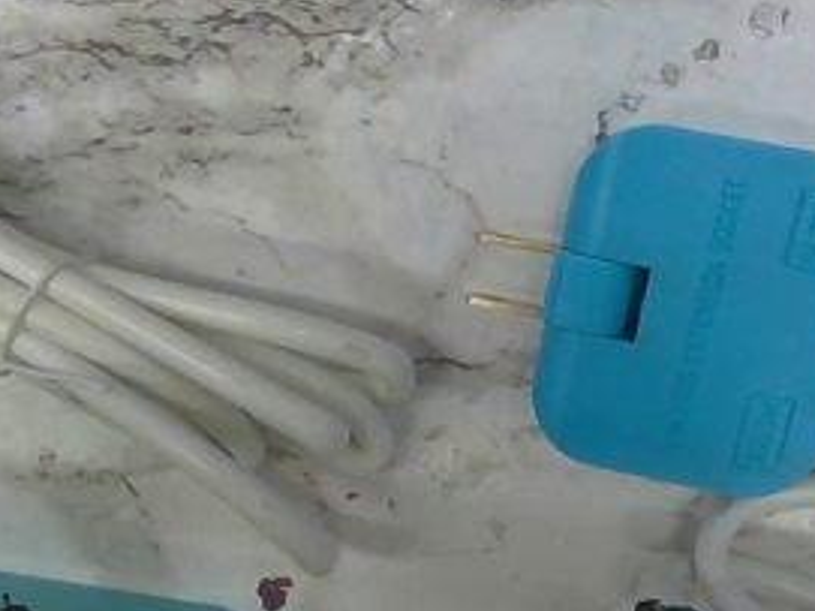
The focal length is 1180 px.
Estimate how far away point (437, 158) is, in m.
0.236
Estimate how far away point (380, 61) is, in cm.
23.2
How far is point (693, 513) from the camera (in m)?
0.245
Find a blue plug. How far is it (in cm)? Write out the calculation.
Location: (720, 260)
Endpoints: (670, 482), (742, 144)
Apparent size = √((742 - 670)² + (482 - 144)²) = 346 px
Physical size ≈ 6.3 cm
Depth = focal length · physical size / apparent size = 1180 · 6.3 / 346 = 21.5 cm
